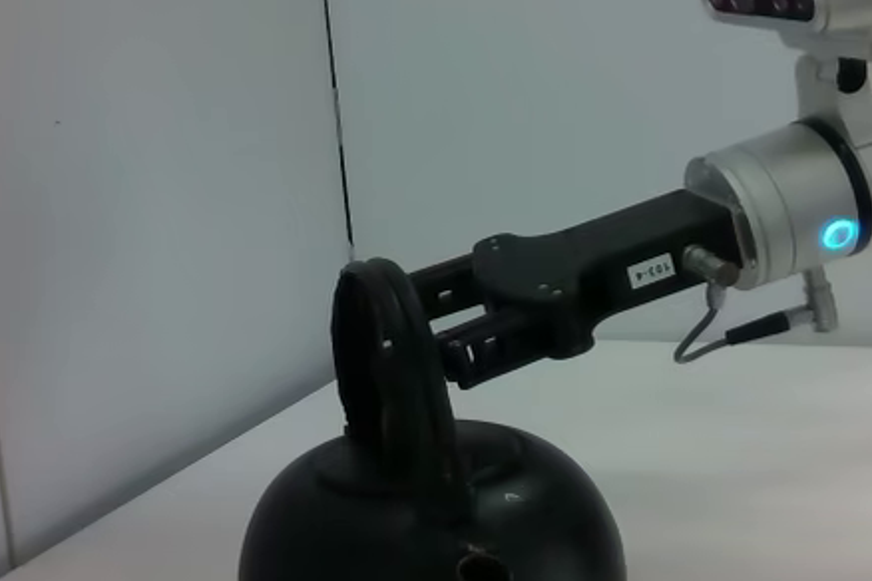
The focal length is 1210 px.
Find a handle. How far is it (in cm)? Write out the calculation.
Pixel: (391, 379)
Edge pixels: (365, 261), (416, 502)
Size in the image = √((416 - 365)² + (502 - 261)²) = 246 px
Actual size ≈ 7.8 cm
Distance from the camera = focal length · actual size / size in the image = 1210 · 7.8 / 246 = 38.4 cm
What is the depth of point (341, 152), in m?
0.938
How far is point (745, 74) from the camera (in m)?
0.812
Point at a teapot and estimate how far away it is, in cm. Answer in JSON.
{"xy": [435, 552], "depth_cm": 36.9}
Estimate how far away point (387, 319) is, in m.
0.381
